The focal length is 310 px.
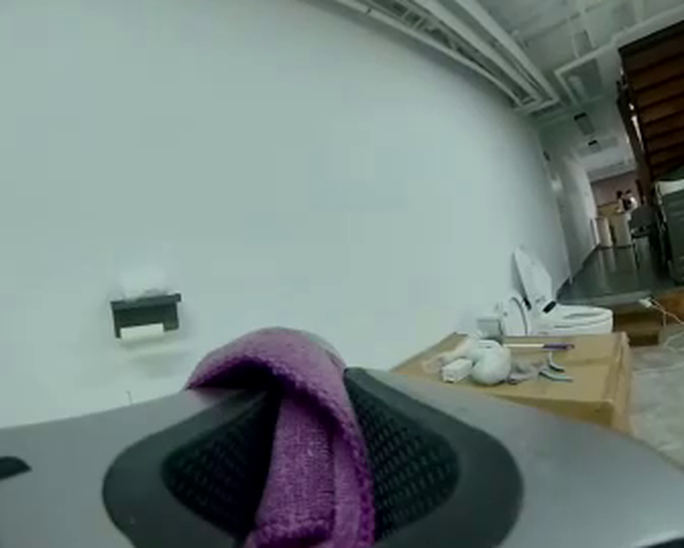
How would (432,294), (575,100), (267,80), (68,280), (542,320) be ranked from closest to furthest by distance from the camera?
(68,280)
(267,80)
(432,294)
(542,320)
(575,100)

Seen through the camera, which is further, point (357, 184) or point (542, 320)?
point (542, 320)

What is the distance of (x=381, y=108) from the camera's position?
4.588 ft

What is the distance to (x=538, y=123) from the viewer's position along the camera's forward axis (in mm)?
3591

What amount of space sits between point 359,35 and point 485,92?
1.662 meters

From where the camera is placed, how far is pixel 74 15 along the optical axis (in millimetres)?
541

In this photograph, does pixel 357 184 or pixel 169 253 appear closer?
pixel 169 253

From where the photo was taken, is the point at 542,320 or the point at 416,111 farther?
the point at 542,320

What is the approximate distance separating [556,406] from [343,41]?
172.4 centimetres

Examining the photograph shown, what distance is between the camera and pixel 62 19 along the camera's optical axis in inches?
20.44

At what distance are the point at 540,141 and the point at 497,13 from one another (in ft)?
7.185

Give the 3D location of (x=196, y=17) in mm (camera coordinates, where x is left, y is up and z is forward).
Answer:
(534, 932, 809)

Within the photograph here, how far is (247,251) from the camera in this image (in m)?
0.921

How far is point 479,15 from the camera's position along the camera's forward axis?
1427mm

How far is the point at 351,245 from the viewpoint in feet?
3.906

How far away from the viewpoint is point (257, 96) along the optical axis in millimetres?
965

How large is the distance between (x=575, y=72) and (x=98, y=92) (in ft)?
12.585

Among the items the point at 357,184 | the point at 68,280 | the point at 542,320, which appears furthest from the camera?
the point at 542,320

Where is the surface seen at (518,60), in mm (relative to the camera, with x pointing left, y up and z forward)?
(-1508, 1692, 1976)

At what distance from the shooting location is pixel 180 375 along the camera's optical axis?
0.772 m

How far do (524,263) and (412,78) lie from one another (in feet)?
5.185

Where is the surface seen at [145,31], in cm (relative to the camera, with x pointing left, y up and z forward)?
(65.5, 78.7, 69.9)

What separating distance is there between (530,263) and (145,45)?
8.731ft
